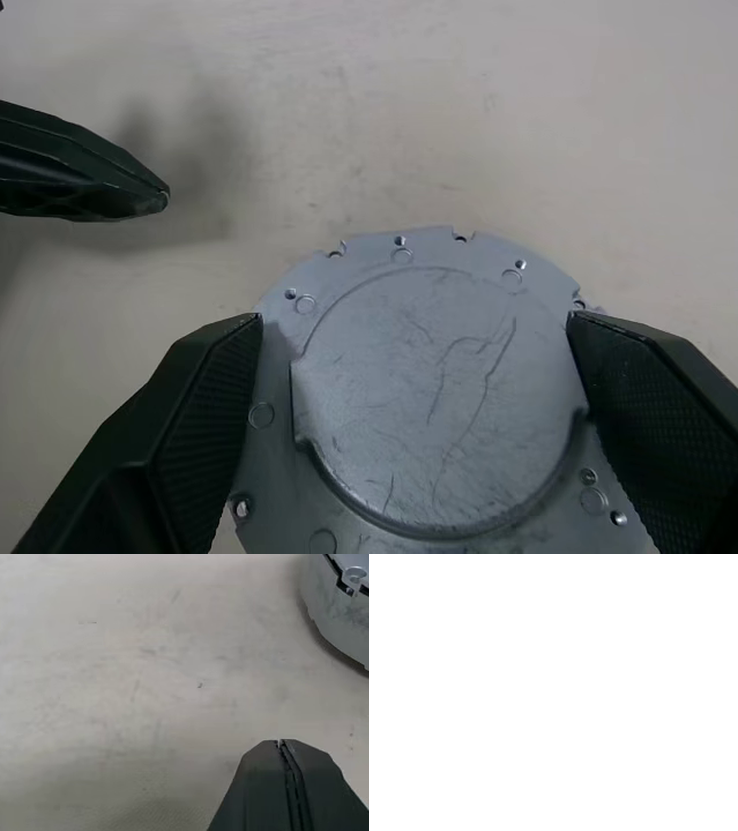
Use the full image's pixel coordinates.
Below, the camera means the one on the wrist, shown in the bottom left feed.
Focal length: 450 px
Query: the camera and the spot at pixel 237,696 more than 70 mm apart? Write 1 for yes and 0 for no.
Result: 1
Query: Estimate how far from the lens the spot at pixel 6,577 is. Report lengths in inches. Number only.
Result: 7.8
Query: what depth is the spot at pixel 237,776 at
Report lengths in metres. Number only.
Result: 0.078
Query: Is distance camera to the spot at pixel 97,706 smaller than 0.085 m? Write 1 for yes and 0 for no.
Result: 0
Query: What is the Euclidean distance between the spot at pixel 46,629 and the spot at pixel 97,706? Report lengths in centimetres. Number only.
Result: 4.5
